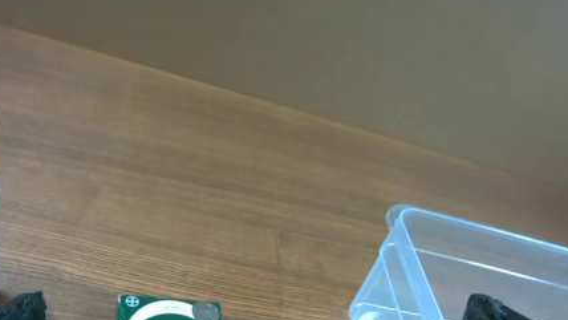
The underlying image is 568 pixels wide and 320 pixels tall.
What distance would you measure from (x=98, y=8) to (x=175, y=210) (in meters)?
0.331

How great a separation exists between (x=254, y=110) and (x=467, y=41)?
0.300 metres

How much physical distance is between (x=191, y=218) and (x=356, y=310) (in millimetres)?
154

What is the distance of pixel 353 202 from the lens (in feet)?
1.577

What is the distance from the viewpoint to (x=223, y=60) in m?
0.590

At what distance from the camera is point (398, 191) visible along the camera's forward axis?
1.761ft

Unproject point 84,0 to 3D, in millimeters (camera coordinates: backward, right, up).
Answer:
(-537, -257, 204)

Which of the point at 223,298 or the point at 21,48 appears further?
the point at 21,48

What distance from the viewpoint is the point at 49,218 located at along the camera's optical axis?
0.312 metres

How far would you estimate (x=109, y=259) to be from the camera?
0.302m

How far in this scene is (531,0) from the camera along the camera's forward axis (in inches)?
22.21

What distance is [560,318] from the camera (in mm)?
369

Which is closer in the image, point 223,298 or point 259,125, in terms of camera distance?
point 223,298

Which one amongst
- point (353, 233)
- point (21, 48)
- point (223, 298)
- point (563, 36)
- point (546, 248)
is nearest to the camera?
point (223, 298)

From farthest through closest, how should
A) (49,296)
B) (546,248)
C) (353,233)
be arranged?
(353,233) > (546,248) > (49,296)

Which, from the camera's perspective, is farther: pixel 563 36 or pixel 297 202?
pixel 563 36

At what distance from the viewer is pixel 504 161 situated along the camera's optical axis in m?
0.702

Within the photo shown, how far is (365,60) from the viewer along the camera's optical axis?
0.600 metres

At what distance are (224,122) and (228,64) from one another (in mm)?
106

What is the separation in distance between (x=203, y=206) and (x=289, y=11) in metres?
0.301

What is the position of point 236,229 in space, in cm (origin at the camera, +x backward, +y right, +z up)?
(-37.7, -4.2, -6.1)

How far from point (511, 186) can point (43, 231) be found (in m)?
0.641

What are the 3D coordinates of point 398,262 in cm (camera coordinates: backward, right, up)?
(-27.4, 7.2, -6.4)
